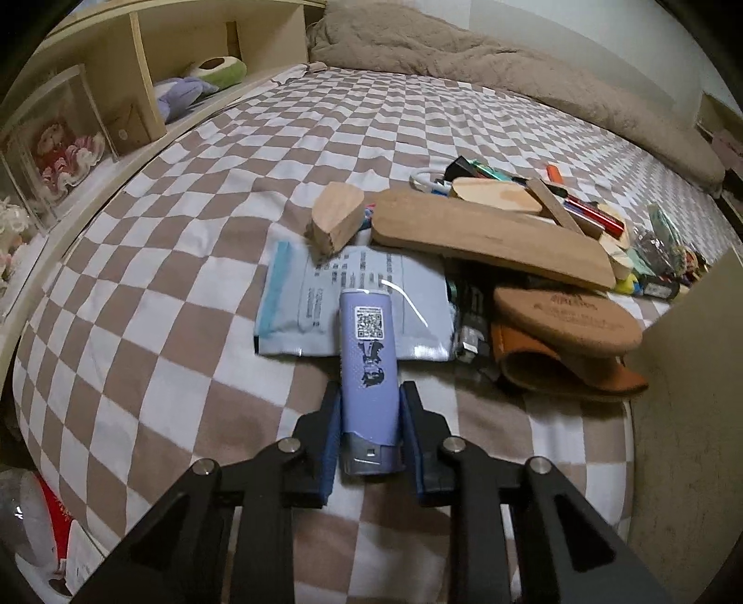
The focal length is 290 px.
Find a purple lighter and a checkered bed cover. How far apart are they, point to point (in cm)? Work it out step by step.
Purple lighter: pixel (370, 410), depth ≈ 10.5 cm
Checkered bed cover: pixel (138, 374), depth ≈ 11.8 cm
Difference across the image ≈ 12.9 cm
Depth difference = 11.8 - 10.5 = 1.3 cm
Total distance = √(difference across the image² + depth difference²) = √(12.9² + 1.3²) = 13.0 cm
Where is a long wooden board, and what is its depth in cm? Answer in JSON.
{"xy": [408, 219], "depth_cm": 15.1}
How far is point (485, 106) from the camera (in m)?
0.471
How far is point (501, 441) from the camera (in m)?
0.112
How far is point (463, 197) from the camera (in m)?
0.170
